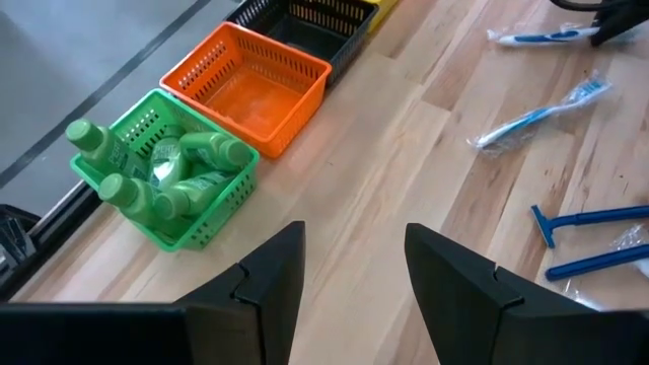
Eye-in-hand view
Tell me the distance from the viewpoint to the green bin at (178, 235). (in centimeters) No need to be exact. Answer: 29 centimeters
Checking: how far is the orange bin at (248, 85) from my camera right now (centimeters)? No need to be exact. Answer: 41 centimeters
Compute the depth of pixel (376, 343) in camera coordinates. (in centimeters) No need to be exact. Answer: 27 centimeters
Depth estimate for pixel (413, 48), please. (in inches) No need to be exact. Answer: 17 inches
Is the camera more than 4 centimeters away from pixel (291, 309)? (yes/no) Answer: yes
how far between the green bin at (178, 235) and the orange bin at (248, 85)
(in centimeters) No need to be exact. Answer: 21 centimeters
